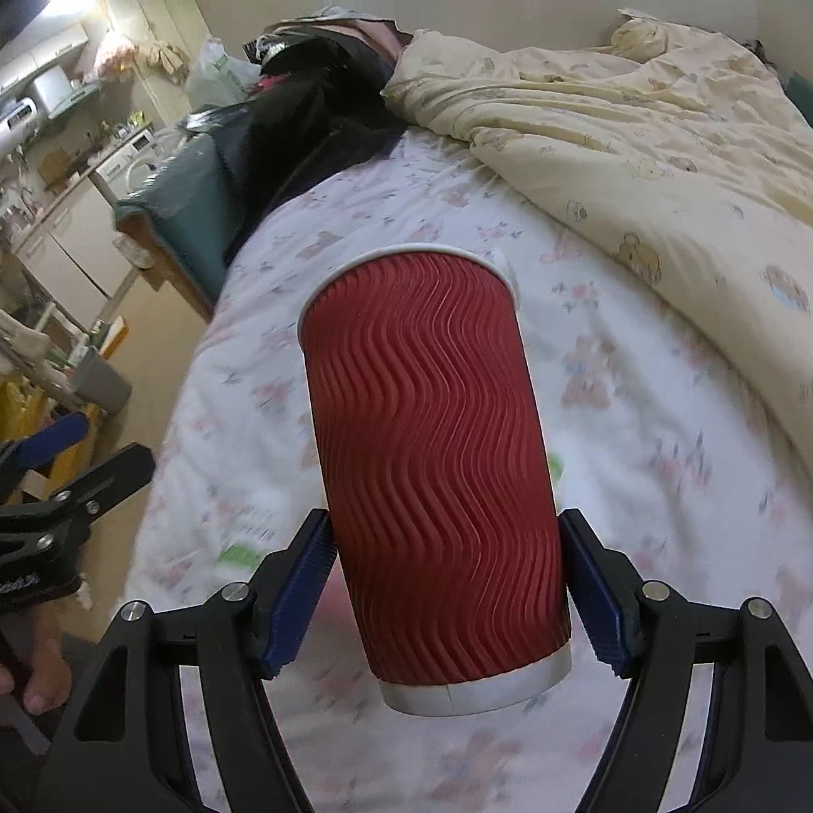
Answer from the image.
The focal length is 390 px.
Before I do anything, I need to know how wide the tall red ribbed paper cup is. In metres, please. 0.063 m
